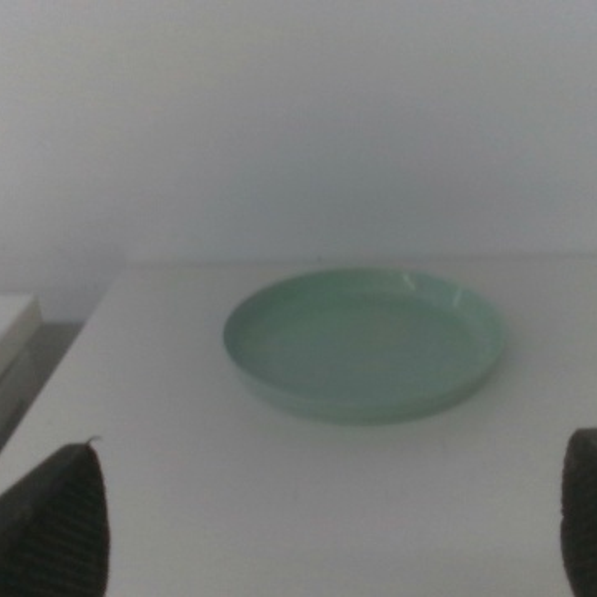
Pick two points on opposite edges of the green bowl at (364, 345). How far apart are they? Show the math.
True span ≈ 18.2 cm
Edge pixels: (224, 345), (503, 345)
Span in pixels = 503 − 224 = 279 px
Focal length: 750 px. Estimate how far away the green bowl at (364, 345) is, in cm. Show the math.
Depth = focal length × true span ÷ span in pixels = 750 × 18.2 ÷ 279 = 48.9 cm
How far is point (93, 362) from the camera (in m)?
0.514
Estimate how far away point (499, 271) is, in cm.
61.4
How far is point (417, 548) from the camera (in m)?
0.347
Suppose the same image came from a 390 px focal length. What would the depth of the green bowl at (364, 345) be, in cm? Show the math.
Depth = focal length × true span ÷ span in pixels = 390 × 18.2 ÷ 279 = 25.4 cm
